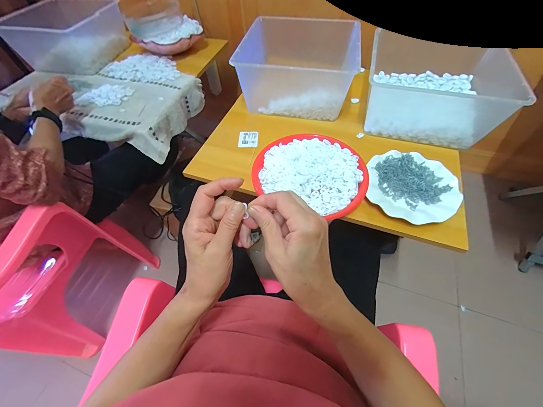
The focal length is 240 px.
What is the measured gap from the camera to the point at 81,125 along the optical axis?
68.9 cm

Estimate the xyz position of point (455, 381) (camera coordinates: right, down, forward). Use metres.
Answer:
(0.515, 0.501, 0.672)

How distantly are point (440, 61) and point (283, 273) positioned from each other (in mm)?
892

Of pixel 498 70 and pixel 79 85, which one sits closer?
pixel 498 70

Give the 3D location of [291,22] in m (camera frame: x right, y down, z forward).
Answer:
(0.058, -0.522, 0.692)

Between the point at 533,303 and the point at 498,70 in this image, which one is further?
the point at 533,303

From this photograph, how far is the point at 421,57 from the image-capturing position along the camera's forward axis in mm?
774

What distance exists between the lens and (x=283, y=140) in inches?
22.10

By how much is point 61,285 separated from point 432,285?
110.1 cm

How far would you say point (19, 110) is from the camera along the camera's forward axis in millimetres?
643

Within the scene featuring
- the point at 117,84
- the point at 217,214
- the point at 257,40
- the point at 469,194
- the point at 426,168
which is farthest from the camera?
the point at 469,194

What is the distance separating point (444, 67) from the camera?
0.748 metres

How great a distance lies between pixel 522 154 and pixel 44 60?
174.1cm

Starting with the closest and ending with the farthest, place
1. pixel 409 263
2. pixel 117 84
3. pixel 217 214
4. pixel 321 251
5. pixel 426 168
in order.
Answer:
1. pixel 321 251
2. pixel 217 214
3. pixel 426 168
4. pixel 117 84
5. pixel 409 263

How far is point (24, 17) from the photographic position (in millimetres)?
795

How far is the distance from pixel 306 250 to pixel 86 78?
3.115 feet

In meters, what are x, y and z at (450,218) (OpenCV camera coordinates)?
(0.330, 0.028, 0.443)

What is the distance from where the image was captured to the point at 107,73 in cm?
78.6

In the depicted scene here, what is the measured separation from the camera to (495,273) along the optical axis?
0.887 meters

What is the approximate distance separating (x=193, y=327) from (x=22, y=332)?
63.0 centimetres

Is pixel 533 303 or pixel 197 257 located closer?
pixel 197 257

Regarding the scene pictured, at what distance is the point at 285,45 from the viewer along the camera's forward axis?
73.7 cm

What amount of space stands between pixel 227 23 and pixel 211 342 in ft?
3.707
